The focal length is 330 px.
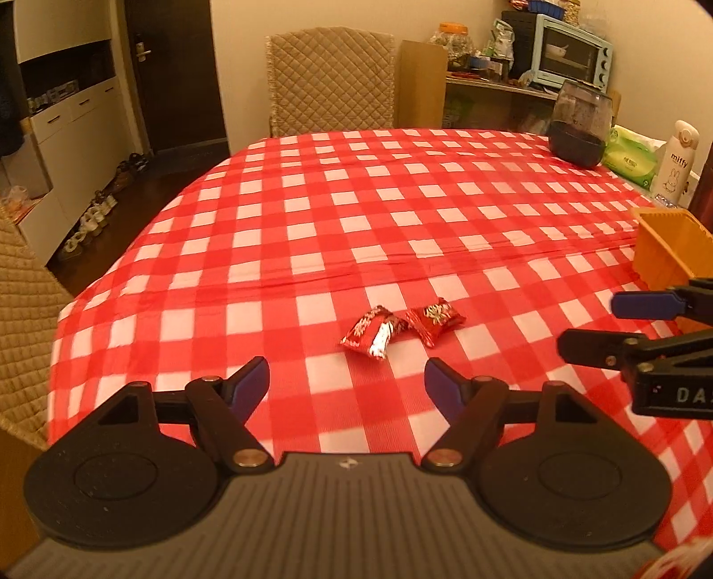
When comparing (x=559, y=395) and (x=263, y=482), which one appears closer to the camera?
(x=263, y=482)

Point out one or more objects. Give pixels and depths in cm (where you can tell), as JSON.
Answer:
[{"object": "white bottle", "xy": [677, 158]}, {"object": "dark rounded jar", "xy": [579, 129], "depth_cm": 45.5}, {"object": "chair", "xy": [332, 80], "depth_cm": 96.5}, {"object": "pale blue toaster oven", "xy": [572, 49], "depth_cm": 85.8}]

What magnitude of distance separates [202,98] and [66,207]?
58.10 inches

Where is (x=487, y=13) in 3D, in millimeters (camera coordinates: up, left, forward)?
(1139, -600, 974)

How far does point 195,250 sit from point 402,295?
206 mm

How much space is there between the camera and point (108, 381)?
0.649 ft

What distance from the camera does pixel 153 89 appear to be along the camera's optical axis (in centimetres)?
219.6

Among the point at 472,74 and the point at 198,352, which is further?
the point at 472,74

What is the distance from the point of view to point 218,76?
106.4 centimetres

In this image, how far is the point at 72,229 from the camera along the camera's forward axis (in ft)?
5.232

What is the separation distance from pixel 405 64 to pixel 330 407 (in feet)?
4.258

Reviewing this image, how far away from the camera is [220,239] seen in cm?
32.3

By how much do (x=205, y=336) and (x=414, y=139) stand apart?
0.471 meters

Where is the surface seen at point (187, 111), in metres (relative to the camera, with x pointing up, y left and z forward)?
(1.482, 1.389, 2.389)

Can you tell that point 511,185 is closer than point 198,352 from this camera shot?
No

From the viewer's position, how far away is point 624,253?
0.306 meters

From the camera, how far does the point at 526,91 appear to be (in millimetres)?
913

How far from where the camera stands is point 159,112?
7.710 feet
